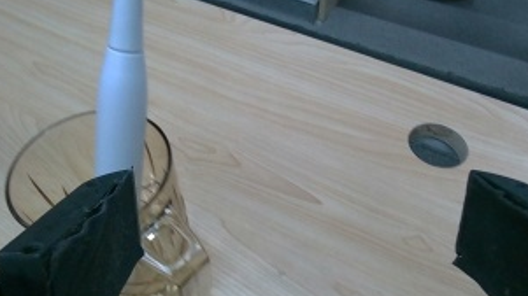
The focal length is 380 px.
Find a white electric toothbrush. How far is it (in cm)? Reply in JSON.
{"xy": [123, 79], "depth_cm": 17.2}
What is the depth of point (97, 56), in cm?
39.3
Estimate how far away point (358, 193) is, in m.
0.294
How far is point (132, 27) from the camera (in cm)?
16.5
